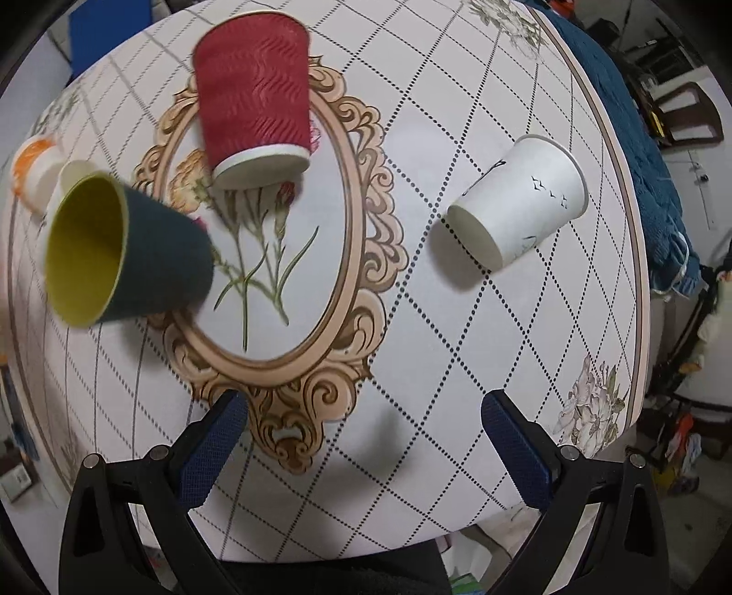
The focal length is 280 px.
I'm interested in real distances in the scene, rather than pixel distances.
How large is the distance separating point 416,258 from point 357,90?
14.7 cm

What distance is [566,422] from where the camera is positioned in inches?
8.64

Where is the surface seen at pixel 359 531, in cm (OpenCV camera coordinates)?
(-0.3, 20.6, 20.5)

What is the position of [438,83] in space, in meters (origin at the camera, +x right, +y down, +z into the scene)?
(0.066, -0.199, 0.180)

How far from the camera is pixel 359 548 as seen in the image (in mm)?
207

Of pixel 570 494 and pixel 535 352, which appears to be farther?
pixel 535 352

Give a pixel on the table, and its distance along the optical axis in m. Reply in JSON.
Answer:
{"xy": [411, 348], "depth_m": 0.195}

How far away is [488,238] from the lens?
0.15m

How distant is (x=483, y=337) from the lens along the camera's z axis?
0.658ft

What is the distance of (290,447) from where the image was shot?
19.2 cm

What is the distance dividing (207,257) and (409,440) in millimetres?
197

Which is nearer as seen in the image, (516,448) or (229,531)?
(516,448)

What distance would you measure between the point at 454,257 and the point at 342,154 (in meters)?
0.11

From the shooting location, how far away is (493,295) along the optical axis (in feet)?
0.65

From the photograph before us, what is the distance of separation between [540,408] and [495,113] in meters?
0.28

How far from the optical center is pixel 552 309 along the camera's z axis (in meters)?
0.21

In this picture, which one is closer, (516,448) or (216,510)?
(516,448)

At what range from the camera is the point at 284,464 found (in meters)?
0.19
